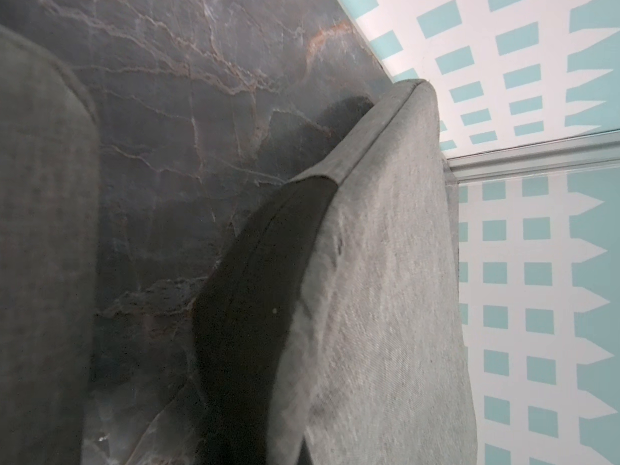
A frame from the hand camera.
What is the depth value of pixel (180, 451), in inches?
4.4

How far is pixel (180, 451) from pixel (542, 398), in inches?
21.0

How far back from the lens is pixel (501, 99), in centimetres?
43.8

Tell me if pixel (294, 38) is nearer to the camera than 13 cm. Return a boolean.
False

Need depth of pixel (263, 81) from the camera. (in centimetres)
16.3

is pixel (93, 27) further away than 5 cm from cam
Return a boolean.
True

